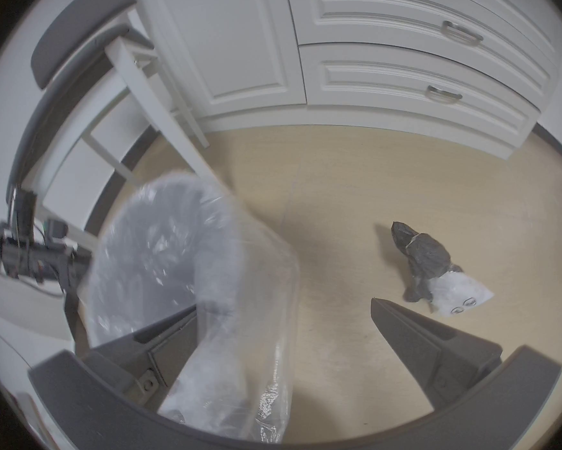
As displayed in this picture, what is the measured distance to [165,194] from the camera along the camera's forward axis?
0.524 ft

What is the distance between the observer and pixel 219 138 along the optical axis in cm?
62.4

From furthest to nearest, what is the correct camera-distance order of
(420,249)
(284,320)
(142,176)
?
(142,176), (284,320), (420,249)

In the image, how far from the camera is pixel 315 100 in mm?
422

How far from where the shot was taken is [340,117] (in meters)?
0.46

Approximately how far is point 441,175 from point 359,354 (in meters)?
0.48

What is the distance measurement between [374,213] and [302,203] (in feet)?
0.55

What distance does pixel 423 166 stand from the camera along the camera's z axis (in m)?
0.35

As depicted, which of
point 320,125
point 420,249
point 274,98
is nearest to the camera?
point 420,249

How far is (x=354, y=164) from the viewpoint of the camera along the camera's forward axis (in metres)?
0.41

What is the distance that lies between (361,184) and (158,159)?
0.92 m

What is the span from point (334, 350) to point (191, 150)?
44.0 cm

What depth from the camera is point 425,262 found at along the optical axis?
18.4 centimetres

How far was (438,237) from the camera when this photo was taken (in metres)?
0.27

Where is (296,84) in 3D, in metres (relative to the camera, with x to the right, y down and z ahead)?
(0.041, -0.407, 0.390)

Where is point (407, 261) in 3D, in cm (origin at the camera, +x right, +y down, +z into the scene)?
(25.4, 7.6, 27.9)

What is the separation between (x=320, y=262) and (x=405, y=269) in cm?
17.4

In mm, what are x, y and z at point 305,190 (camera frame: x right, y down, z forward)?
(61, -87, 410)

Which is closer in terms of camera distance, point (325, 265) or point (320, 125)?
point (325, 265)

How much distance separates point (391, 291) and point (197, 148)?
814 millimetres

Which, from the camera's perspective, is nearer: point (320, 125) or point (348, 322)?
point (348, 322)

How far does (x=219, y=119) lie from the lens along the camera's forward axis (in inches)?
23.03

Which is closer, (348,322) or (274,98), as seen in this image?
(348,322)
